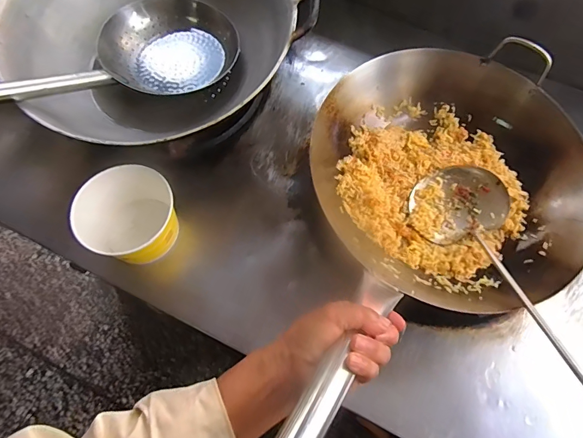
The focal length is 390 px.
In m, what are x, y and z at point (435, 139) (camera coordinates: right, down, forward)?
(0.218, -0.122, 0.573)

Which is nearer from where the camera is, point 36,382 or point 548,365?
point 548,365

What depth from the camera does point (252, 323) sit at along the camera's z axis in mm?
515

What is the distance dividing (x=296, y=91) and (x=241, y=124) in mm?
110

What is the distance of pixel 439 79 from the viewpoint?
54.6 cm

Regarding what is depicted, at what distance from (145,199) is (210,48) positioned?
26.8cm

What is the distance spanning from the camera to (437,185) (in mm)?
550

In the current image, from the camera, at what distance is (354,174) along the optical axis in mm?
522

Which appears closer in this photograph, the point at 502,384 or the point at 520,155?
the point at 502,384

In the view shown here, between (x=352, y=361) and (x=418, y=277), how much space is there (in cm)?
19.5

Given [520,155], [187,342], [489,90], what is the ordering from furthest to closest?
[187,342] > [520,155] > [489,90]

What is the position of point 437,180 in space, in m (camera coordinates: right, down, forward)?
(0.212, -0.056, 0.551)

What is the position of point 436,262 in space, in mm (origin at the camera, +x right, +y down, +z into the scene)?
(188, 54, 500)

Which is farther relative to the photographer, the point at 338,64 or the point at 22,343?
the point at 22,343

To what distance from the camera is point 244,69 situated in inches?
23.61

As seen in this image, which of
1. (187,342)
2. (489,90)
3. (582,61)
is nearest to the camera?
(489,90)

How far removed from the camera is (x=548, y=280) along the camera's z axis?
442 mm

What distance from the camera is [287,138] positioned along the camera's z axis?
1.978 feet

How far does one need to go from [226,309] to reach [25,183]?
1.180 ft

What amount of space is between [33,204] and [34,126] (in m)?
0.112

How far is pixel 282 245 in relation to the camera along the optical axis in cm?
54.8

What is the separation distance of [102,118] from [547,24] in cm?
68.7

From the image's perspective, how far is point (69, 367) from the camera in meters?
1.145
